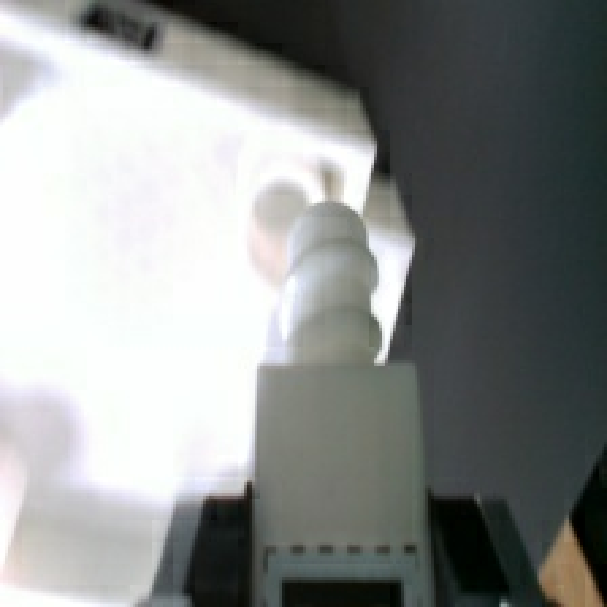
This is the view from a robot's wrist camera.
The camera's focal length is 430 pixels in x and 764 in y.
Farther one, the surface at 578,104 or the surface at 334,161? Answer: The surface at 578,104
Estimate the true distance between the surface at 23,462 and the surface at 158,82. (Unit: millimeters) Answer: About 141 mm
How far is the surface at 23,462 from me, looking through this camera? (Unit: millimeters) Answer: About 200 mm
